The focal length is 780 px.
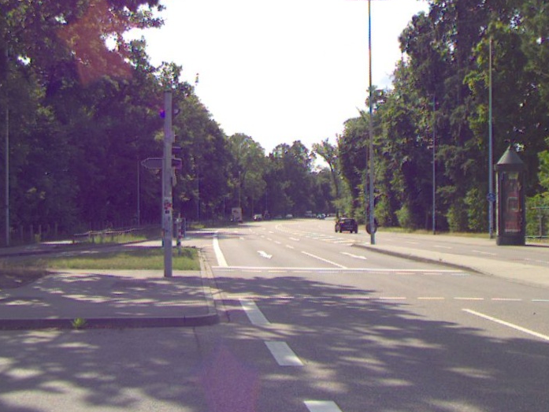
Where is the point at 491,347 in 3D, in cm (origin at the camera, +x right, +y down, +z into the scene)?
(237, 151, 889)

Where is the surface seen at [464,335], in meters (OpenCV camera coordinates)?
(2.23, 1.49, 9.57)

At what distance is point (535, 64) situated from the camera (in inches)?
2197

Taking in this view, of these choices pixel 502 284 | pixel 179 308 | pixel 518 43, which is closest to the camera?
pixel 179 308

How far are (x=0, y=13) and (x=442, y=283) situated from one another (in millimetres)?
12078

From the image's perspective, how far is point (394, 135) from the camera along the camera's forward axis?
81.5 metres

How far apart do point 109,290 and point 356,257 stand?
12.6 meters

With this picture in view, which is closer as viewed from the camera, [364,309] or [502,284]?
[364,309]

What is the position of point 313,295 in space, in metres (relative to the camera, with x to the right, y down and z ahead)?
(0.66, 1.50, 13.72)

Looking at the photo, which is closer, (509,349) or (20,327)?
(509,349)

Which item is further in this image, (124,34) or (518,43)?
(124,34)

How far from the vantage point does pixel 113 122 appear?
58187 mm

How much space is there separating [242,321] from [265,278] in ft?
21.1

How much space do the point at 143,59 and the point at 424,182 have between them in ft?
98.2

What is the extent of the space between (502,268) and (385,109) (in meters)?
59.1

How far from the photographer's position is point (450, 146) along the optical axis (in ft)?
219

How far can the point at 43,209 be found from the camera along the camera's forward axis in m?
46.7

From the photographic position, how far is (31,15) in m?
18.1

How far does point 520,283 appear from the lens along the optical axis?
16775 mm

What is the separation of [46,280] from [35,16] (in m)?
6.97

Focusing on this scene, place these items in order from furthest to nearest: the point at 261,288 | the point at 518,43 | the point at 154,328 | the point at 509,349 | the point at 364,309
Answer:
the point at 518,43
the point at 261,288
the point at 364,309
the point at 154,328
the point at 509,349

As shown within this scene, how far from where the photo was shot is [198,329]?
9.66 metres

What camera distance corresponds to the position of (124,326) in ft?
33.1
